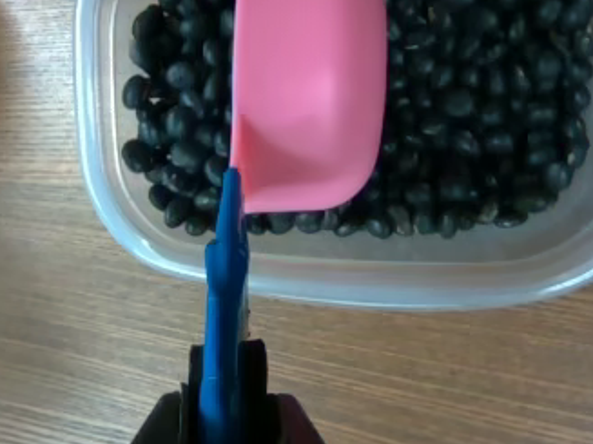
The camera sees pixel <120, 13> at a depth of 17 cm.
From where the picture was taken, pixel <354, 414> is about 25 cm away.
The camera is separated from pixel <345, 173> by 14 cm.
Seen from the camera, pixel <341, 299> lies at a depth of 17 cm.
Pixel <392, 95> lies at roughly 20 cm from the camera.
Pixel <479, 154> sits 19 cm from the camera.
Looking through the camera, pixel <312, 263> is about 17 cm away.
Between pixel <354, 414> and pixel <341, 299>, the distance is 10 cm.
